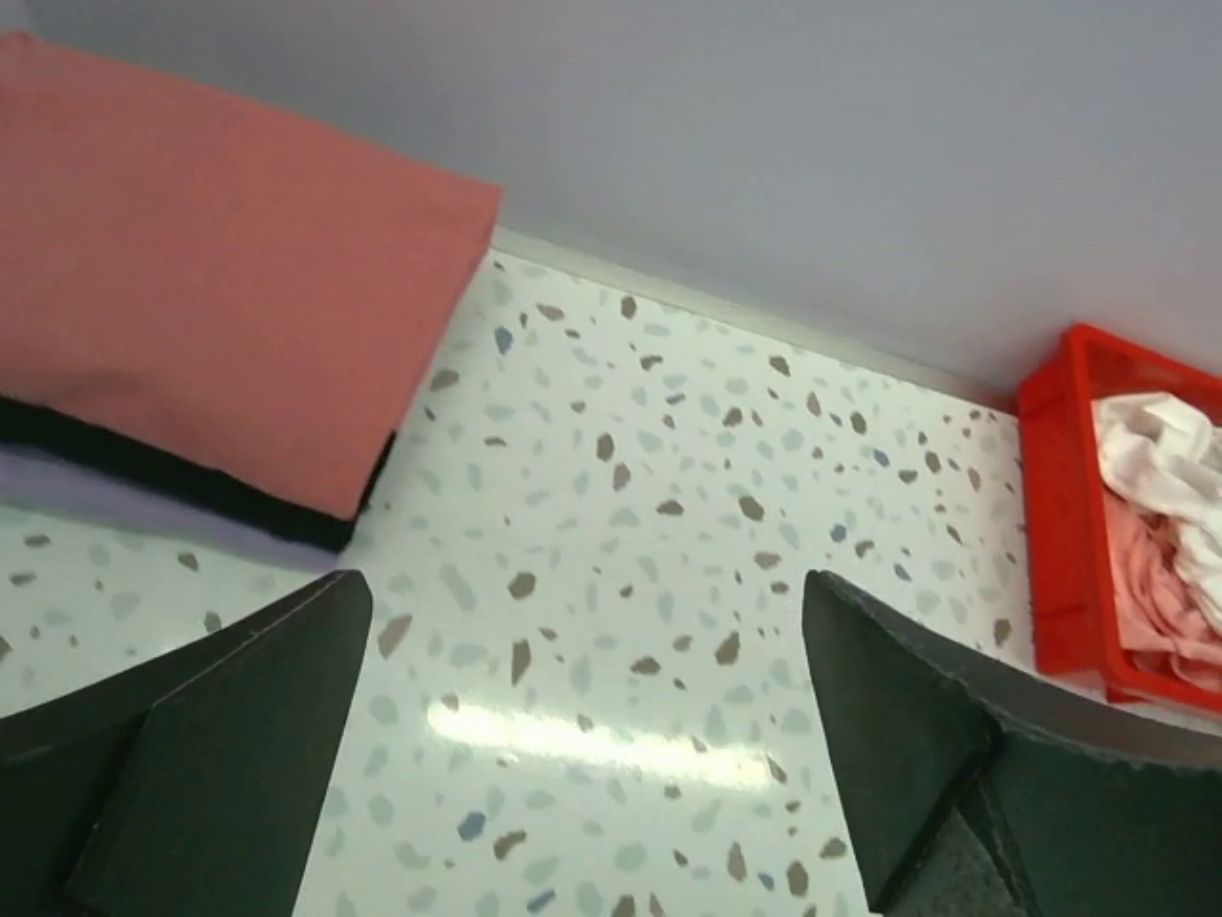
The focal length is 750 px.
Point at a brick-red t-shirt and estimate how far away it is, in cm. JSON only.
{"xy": [210, 268], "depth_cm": 36.8}
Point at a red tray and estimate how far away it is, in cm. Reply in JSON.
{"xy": [1054, 497], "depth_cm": 57.4}
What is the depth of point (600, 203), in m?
0.54
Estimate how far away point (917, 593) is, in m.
0.55
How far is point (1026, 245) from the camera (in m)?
0.52
